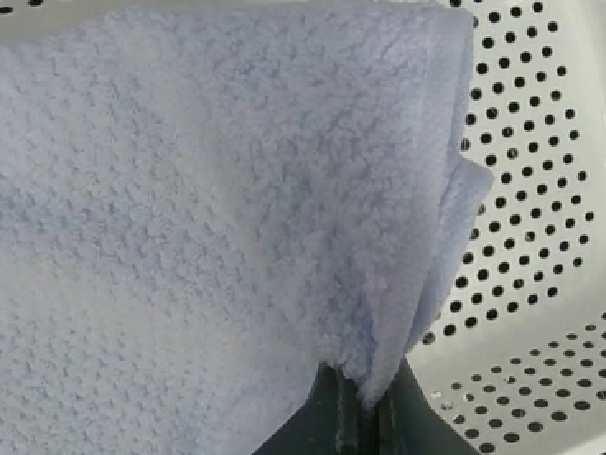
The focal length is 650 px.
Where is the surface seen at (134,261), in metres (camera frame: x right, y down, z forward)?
(-0.044, 0.009, 0.175)

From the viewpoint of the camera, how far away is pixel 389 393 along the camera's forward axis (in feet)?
0.362

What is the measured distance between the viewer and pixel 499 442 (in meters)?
0.253

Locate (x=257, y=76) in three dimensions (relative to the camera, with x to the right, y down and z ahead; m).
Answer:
(-0.011, -0.036, 0.163)

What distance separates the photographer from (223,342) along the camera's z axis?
0.564 ft

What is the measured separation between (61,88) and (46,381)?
0.251ft

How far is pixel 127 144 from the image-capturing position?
0.173 metres

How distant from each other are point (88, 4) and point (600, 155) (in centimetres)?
24.7

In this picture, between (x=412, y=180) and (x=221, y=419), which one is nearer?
(x=412, y=180)

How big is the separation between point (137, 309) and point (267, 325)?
0.037 meters

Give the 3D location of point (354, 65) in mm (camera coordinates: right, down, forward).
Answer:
(13, -38, 155)

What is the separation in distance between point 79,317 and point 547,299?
23.6 centimetres

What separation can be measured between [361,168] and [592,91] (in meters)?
0.222

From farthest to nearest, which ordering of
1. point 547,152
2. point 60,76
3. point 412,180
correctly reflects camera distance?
point 547,152, point 60,76, point 412,180

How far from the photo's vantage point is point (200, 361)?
6.89 inches

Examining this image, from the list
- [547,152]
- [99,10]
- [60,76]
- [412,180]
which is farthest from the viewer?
[547,152]

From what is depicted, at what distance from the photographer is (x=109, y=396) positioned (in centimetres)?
17.8

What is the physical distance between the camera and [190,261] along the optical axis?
172 mm

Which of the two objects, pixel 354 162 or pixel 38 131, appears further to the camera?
pixel 38 131

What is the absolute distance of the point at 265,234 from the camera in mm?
161

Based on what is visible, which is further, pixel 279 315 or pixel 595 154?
pixel 595 154

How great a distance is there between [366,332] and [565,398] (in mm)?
175

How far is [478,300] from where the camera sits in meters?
0.318
